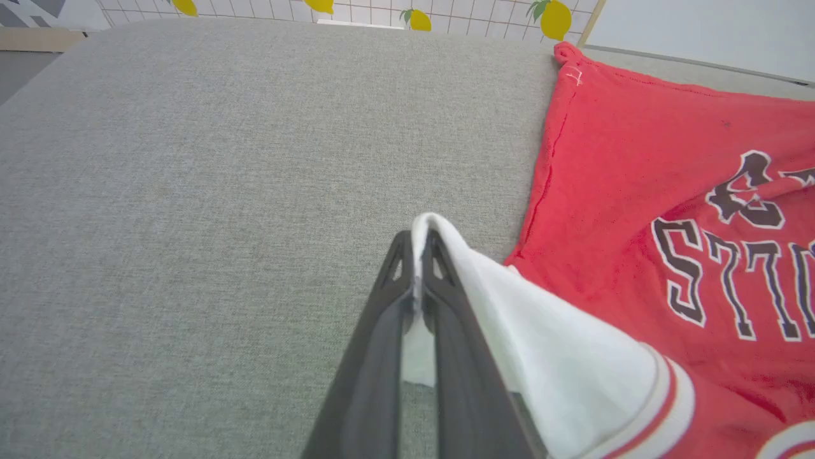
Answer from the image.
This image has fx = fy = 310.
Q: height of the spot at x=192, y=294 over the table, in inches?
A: It's 0.0 inches up.
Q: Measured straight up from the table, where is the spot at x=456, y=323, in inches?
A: Its height is 3.2 inches.
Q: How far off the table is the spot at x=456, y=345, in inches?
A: It's 3.3 inches up.
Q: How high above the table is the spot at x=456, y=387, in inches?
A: Its height is 3.4 inches.
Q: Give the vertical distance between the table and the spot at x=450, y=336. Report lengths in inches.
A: It's 3.3 inches up.
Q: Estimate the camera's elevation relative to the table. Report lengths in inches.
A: The camera is at 6.0 inches.
